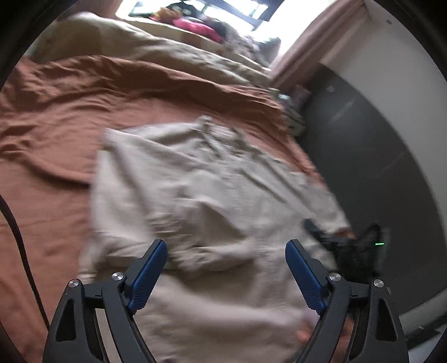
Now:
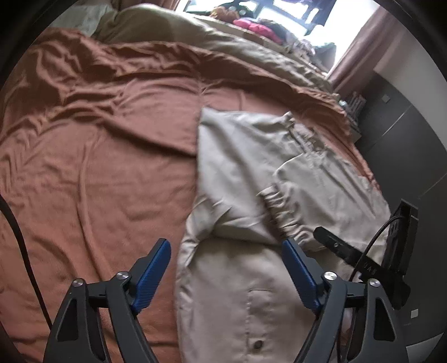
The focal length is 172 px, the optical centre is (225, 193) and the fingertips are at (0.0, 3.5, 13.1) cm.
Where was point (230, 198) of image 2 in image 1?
[117, 228]
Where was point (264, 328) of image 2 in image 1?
[172, 347]
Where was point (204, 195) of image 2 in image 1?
[91, 228]
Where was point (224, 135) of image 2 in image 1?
[121, 157]
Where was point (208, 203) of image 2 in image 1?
[95, 236]
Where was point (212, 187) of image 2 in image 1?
[100, 219]
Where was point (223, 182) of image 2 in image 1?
[112, 211]
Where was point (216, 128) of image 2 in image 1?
[115, 150]
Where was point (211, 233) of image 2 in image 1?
[106, 263]
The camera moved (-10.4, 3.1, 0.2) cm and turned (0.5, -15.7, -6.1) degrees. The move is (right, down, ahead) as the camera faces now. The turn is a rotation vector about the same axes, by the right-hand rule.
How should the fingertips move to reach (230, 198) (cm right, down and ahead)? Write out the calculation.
In image 1: (117, 228)
Lens distortion: too large to triangulate
Estimated depth: about 24.4 cm
Right of the camera = (x - centre x) * depth / focal length = (230 - 225) * 24.4 / 172 = 0.7 cm
Down from the camera = (y - centre y) * depth / focal length = (198 - 193) * 24.4 / 172 = 0.7 cm
Offset = (right, down, depth) - fingertips = (0.7, 0.7, 24.4) - (0.0, 3.5, 13.1) = (0.7, -2.8, 11.3) cm
Between the fingers? no
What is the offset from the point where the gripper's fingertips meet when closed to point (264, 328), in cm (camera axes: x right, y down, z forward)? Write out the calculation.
In image 1: (172, 347)
Lens distortion: too large to triangulate
Estimated depth: about 16.7 cm
Right of the camera: about 5.1 cm
Down from the camera: about 17.4 cm
Offset = (right, down, depth) - fingertips = (5.1, 17.4, 16.7) - (0.0, 3.5, 13.1) = (5.1, 13.9, 3.6) cm
Between the fingers? no
